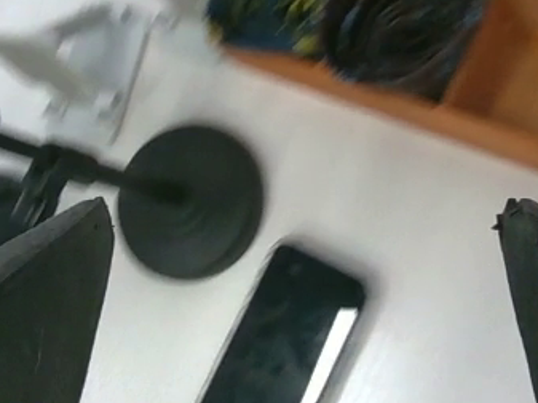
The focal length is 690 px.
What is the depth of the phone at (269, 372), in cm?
44.3
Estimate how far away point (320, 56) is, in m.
0.43
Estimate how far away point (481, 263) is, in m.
0.41
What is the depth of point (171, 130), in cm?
50.2
